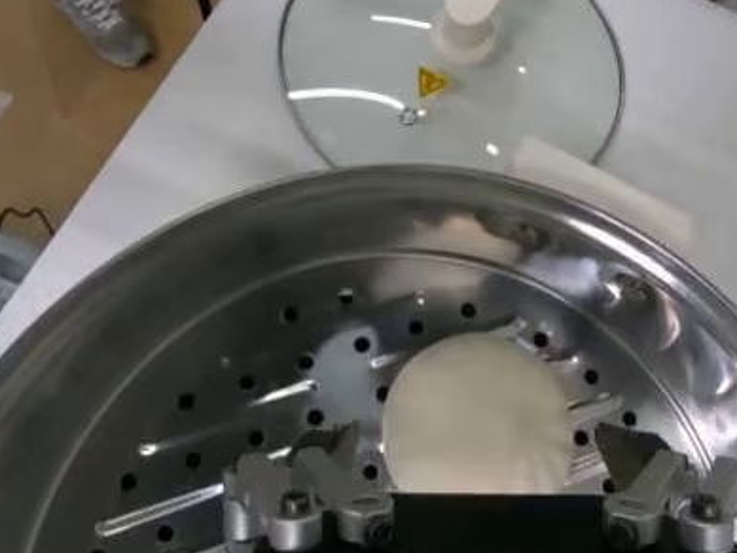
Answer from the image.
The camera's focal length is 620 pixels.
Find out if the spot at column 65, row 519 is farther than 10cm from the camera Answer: Yes.
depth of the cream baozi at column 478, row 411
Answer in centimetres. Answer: 21.9cm.
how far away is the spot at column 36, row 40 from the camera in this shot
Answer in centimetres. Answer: 144.3cm.
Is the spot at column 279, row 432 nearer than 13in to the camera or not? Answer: Yes.
